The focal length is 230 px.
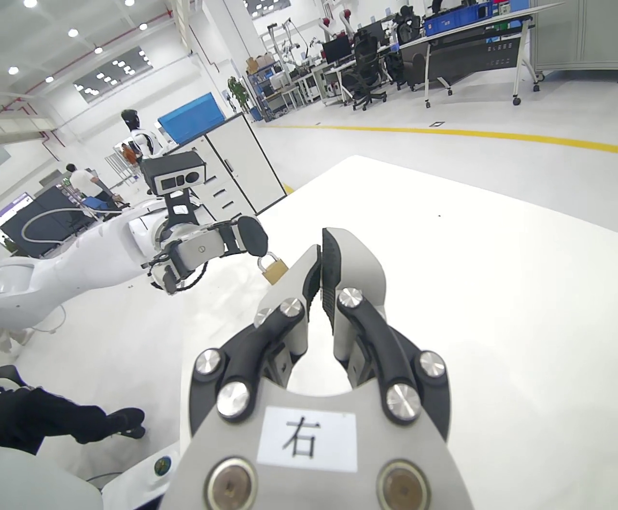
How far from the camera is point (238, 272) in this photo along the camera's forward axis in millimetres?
533

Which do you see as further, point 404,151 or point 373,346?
point 404,151

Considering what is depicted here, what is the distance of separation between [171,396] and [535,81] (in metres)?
3.837

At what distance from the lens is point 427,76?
108.52 inches

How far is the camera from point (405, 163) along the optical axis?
202.6cm

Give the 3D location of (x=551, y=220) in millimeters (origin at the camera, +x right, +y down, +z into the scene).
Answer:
(315, -27, 289)

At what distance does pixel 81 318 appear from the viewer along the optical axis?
2.689 meters

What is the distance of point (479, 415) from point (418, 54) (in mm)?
4225

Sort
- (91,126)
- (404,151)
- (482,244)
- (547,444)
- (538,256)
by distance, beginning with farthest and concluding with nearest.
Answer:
1. (91,126)
2. (404,151)
3. (482,244)
4. (538,256)
5. (547,444)

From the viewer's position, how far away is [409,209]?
42.4cm

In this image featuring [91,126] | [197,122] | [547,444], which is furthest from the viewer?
[91,126]

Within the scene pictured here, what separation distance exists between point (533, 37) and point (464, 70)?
2.140 feet

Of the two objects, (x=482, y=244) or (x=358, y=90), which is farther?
(x=358, y=90)

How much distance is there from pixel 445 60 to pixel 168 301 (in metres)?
3.820

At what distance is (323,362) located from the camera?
28.7cm

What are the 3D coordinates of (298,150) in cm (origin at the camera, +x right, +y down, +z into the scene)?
(-22.7, -147.5, 369.8)

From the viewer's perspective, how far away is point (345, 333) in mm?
88

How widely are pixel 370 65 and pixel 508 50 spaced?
7.848 ft

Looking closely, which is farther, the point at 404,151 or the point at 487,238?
the point at 404,151

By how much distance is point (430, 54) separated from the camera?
8.446 ft

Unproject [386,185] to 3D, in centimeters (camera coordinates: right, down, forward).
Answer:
(16.4, -12.6, 51.4)

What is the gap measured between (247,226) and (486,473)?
337 mm

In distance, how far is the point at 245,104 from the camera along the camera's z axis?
5.472 metres
